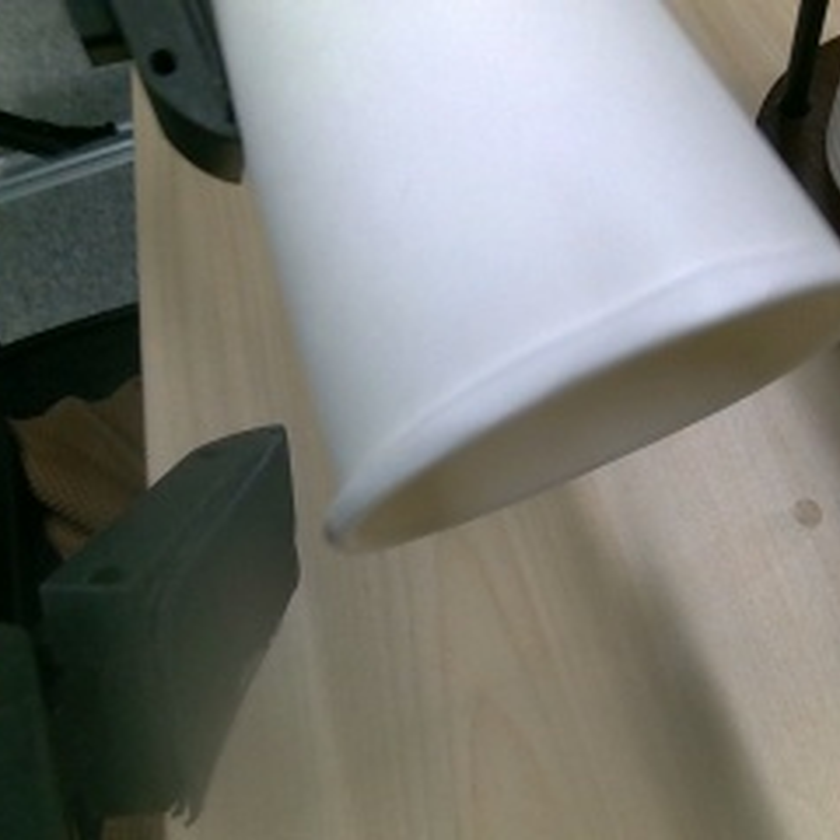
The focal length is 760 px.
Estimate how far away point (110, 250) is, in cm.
111.5
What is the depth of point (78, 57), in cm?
133.1
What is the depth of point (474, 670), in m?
0.163
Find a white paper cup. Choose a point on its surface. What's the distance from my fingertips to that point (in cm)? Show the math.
Where the fingertips would meet: at (580, 463), depth ~ 11.2 cm
White paper cup: at (565, 267), depth ~ 6.2 cm
Ahead = object depth - fingertip depth = 6.2 - 11.2 = -5.0 cm
Right of the fingertips ~ -0.5 cm
Down from the fingertips ~ -1.9 cm
Distance = sqrt(ahead**2 + right**2 + down**2) = sqrt((-5.0)**2 + (-0.5)**2 + (-1.9)**2) = 5.4 cm
